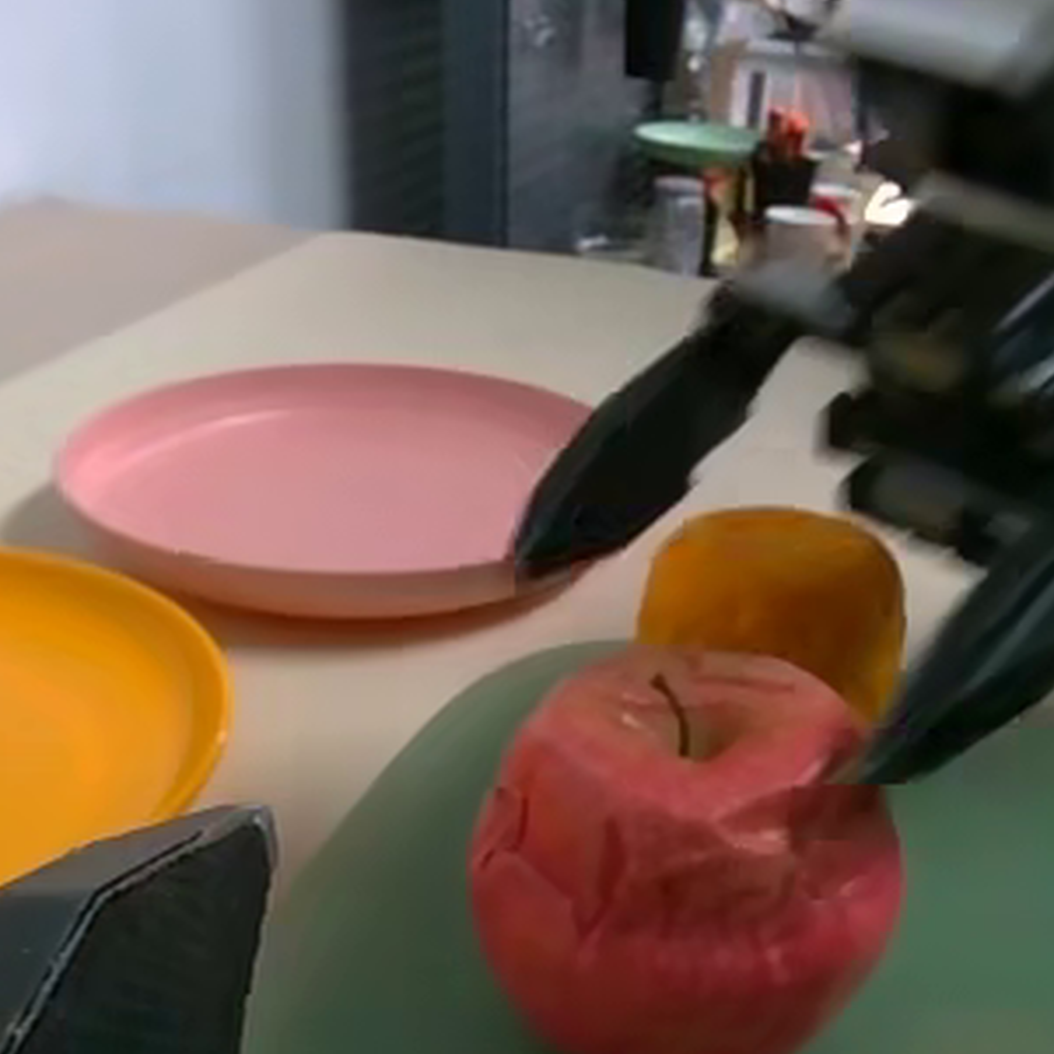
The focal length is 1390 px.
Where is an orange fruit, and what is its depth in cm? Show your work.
Pixel: (772, 600)
Edge pixels: (660, 549), (900, 637)
Size in pixels = sqrt((900 - 660)^2 + (637 - 549)^2) = 256 px
True size: about 6.0 cm
Depth = focal length * true size / size in pixels = 1390 * 6.0 / 256 = 32.6 cm
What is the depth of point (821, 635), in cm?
31.8
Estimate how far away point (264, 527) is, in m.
0.443
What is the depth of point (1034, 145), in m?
0.217
